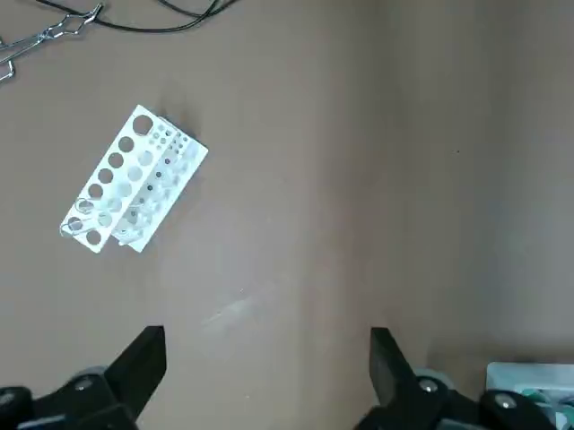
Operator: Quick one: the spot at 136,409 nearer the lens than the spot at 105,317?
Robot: Yep.
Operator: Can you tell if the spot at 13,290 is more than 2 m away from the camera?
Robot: Nope.
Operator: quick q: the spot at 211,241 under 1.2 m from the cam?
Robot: Yep.
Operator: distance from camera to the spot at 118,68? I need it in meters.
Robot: 0.584 m.
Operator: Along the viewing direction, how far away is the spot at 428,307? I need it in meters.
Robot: 0.630 m.
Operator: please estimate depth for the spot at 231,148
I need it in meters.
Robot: 0.598 m.
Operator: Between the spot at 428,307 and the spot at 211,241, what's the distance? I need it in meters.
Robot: 0.409 m.
